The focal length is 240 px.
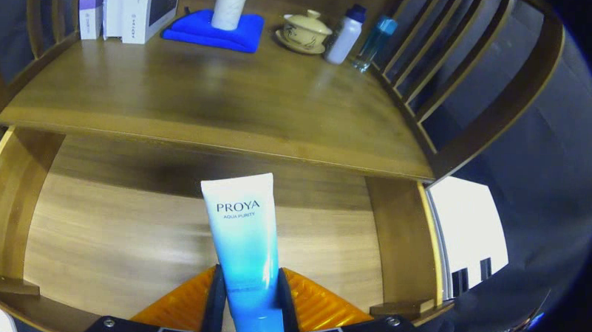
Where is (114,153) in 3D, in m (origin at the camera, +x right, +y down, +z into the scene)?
(-0.237, -0.021, 0.256)

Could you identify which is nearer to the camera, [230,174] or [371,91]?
[230,174]

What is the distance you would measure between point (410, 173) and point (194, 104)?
0.838 feet

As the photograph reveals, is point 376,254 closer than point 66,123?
No

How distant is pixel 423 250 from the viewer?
26.1 cm

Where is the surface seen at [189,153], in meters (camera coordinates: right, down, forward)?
(-0.139, -0.019, 0.296)

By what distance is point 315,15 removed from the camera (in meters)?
0.316

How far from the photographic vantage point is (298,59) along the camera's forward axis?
344mm

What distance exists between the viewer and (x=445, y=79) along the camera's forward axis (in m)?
0.282

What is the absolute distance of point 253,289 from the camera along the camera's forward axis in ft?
0.390

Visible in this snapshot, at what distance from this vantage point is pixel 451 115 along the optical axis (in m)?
0.290

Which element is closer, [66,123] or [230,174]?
[66,123]

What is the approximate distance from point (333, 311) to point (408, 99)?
0.370 m

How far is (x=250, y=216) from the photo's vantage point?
123mm

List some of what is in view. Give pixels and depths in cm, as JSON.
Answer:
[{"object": "saucer", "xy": [300, 49], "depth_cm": 34.5}, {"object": "pulled-out wooden drawer", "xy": [104, 241], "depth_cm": 19.8}, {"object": "white-to-blue cosmetic tube", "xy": [245, 249], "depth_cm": 12.2}, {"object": "blue bottle", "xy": [375, 43], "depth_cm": 36.8}, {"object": "folded blue cloth", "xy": [213, 32], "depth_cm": 27.3}]

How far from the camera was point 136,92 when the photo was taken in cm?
18.6

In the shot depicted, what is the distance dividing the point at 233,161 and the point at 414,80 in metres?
0.324

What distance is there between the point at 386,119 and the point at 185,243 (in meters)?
0.324
